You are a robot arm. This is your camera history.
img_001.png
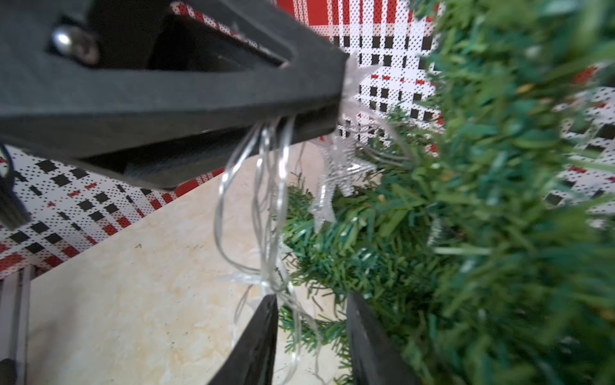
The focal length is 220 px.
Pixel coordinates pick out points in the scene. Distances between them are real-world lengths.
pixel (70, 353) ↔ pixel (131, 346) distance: 94 mm
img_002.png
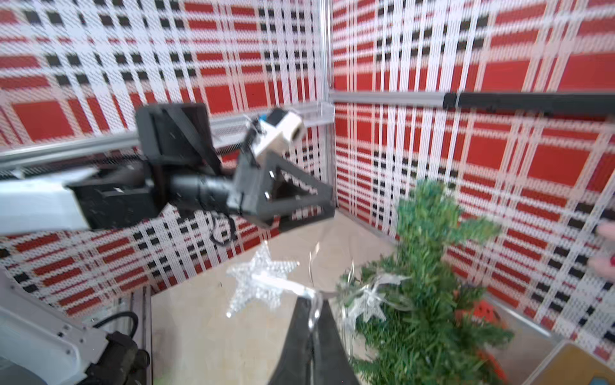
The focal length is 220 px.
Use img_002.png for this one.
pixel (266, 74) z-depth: 695 mm
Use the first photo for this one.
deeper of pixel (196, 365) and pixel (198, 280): pixel (198, 280)
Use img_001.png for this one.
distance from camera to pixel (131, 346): 327 mm
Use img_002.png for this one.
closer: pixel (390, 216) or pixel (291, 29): pixel (291, 29)
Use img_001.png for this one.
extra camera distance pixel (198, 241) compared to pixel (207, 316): 116 mm
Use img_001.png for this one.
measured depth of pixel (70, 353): 328 mm
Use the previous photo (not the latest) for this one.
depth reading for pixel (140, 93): 53 mm
